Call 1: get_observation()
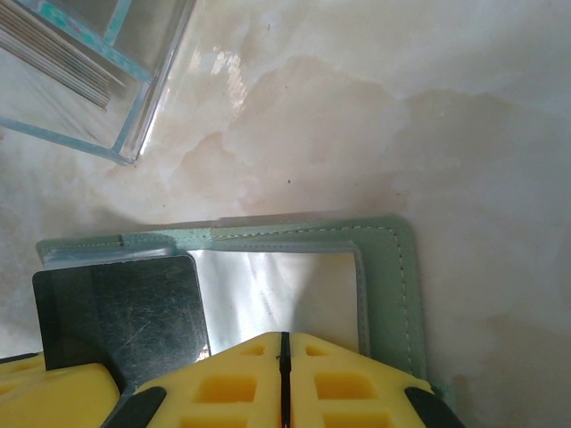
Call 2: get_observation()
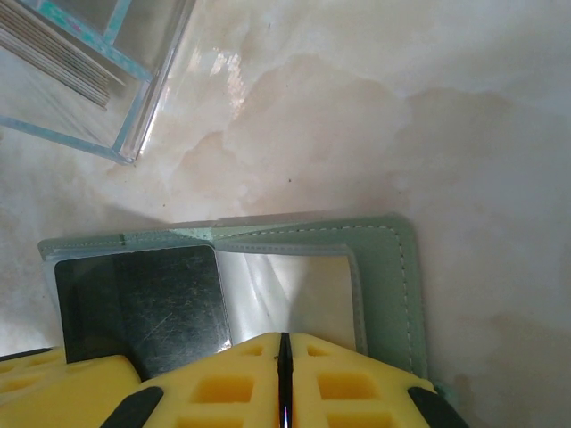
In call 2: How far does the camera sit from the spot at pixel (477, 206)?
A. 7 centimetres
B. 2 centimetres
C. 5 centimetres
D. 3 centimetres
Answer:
A
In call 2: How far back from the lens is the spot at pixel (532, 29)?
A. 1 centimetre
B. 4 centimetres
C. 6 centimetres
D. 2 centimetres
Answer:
C
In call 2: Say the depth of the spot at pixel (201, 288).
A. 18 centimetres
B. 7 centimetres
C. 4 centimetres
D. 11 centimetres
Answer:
D
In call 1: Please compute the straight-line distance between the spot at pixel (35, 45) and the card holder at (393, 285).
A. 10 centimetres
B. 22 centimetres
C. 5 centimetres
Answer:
A
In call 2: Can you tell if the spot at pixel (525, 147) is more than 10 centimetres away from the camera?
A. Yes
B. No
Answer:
B
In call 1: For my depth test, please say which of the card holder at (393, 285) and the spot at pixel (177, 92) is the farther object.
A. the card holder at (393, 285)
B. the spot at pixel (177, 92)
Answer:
B
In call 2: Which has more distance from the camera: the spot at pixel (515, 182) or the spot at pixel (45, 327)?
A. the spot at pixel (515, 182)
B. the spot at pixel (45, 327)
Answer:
B
